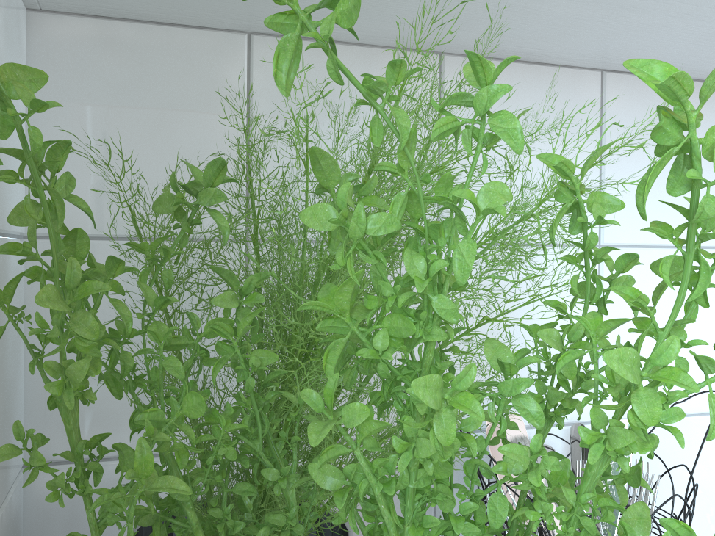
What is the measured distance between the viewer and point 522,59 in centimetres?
66

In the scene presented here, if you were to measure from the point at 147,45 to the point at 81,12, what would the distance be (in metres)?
0.06

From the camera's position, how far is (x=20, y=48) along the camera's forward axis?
488mm

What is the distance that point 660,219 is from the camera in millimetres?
720

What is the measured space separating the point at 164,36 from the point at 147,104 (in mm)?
61

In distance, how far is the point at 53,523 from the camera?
1.74ft

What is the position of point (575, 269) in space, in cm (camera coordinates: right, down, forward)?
(23, 0, 69)

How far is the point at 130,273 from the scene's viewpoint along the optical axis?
0.54 meters

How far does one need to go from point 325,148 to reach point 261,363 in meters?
0.42

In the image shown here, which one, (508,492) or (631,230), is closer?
(508,492)

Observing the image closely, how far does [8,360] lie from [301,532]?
0.34m

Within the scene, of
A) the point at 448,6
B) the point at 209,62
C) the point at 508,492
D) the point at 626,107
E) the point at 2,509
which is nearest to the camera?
the point at 2,509

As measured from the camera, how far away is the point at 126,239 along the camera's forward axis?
55 centimetres

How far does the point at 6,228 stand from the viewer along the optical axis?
0.44 meters

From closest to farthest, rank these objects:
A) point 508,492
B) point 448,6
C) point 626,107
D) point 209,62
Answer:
point 448,6, point 209,62, point 508,492, point 626,107

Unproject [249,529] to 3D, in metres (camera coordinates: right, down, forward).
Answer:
(-0.03, 0.08, 0.21)

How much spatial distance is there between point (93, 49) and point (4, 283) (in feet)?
0.70

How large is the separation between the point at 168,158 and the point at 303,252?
268 mm

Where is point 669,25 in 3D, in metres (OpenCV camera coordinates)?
(0.26, -0.21, 0.56)

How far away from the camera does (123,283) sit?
1.78ft

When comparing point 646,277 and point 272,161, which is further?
point 646,277

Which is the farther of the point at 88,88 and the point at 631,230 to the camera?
the point at 631,230

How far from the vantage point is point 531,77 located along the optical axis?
664 millimetres
